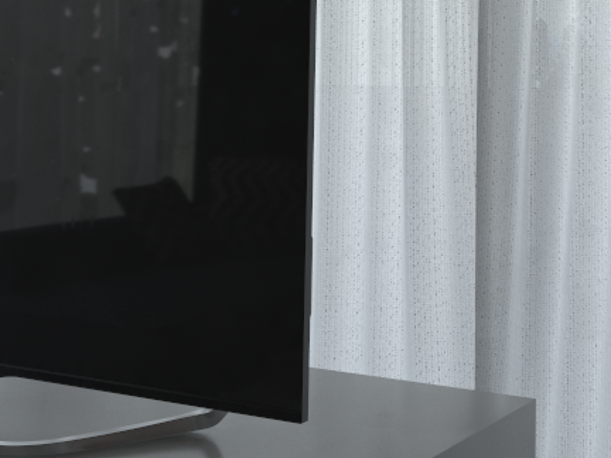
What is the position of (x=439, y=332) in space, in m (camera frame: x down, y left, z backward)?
(0.26, -0.34, -3.23)

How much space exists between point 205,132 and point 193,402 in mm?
398

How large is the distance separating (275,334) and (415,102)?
1431 mm

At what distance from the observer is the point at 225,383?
6.24 ft

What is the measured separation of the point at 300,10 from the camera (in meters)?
1.79

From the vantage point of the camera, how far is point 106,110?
6.51 ft

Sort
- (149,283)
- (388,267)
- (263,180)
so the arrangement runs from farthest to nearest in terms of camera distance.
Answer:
(388,267)
(149,283)
(263,180)

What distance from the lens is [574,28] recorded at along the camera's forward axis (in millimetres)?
2970

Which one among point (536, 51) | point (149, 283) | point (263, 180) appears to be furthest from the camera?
point (536, 51)

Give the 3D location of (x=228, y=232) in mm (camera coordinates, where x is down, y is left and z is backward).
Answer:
(4, 113, -1881)

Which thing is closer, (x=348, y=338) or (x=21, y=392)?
(x=21, y=392)

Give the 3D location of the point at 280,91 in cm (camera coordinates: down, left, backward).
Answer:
(-20, 4, -181)

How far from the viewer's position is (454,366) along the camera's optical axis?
3219 mm

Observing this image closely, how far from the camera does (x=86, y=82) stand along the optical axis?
2000 mm

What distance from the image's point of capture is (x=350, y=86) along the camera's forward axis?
3.31 m

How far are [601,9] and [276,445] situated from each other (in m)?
1.43

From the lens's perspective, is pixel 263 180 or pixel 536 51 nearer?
pixel 263 180

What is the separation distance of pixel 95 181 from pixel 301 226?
0.39 m

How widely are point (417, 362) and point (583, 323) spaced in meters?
0.45

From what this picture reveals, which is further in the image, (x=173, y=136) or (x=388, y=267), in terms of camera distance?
(x=388, y=267)

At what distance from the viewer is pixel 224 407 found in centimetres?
190

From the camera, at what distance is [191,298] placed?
1.92m

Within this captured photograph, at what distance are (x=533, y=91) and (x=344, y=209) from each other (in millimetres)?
647
